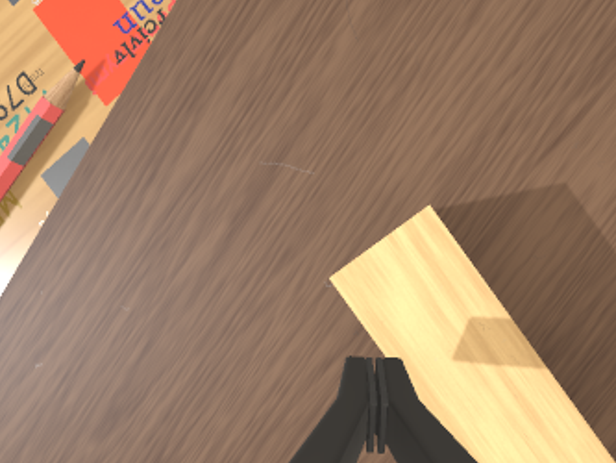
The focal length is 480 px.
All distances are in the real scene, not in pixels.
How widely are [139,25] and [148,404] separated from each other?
15.0 centimetres

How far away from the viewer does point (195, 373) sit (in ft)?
0.64

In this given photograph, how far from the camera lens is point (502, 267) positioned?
0.560 feet

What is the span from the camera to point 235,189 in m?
0.19

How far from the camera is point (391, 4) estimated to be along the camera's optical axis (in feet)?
0.59

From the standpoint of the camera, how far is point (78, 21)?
20.5 cm

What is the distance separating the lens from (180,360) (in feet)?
0.64

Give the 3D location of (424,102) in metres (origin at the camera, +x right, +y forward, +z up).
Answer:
(0.043, 0.177, 0.047)

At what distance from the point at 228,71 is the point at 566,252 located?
0.471ft

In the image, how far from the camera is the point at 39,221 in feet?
0.68

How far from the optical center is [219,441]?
0.19 metres

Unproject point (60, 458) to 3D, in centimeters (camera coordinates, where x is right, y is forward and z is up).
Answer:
(-10.5, 20.6, -9.7)
